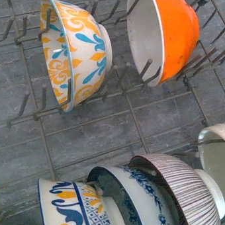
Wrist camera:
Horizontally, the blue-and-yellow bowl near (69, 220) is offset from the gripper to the left.
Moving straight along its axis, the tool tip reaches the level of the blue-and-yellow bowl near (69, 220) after 0.047 meters.
